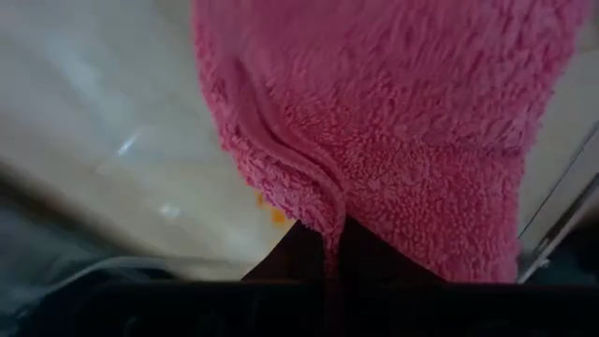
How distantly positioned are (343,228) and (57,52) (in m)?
0.20

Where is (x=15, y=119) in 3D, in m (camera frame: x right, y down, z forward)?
(-0.203, -0.037, 0.213)

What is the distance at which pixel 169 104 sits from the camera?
0.20 metres

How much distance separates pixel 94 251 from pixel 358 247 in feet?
1.00

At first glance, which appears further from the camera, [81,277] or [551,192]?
[81,277]

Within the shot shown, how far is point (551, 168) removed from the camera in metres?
0.20

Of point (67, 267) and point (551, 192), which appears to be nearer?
point (551, 192)

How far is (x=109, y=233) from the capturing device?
28.6 centimetres

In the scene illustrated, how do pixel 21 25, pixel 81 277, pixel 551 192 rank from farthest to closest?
pixel 81 277 > pixel 551 192 > pixel 21 25

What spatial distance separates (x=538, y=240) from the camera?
0.784 feet

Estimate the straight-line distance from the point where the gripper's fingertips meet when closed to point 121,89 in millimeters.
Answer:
167

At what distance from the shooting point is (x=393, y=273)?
61 mm

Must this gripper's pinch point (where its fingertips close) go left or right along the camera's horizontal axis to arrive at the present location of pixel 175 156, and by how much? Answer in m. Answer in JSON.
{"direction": "left", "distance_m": 0.104}

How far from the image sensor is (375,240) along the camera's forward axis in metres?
0.08

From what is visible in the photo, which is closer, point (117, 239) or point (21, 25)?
point (21, 25)

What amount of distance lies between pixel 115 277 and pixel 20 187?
0.12m

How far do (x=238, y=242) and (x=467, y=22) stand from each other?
237mm

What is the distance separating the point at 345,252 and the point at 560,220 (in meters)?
0.24

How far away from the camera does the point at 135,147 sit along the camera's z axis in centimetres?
22.1

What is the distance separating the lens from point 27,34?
17.5cm

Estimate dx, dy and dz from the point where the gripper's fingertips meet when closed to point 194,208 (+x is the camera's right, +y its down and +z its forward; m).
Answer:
(-0.101, 0.012, 0.146)

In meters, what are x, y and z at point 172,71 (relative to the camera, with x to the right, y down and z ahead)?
(-0.078, -0.061, 0.183)

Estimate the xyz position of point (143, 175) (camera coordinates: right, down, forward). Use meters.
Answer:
(-0.124, 0.003, 0.237)

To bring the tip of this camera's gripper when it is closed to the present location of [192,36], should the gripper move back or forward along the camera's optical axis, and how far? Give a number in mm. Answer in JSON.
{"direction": "forward", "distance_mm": 60}

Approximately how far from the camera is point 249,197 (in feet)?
0.80

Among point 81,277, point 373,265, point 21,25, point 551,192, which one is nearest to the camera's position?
point 373,265

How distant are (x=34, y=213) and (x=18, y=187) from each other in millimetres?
25
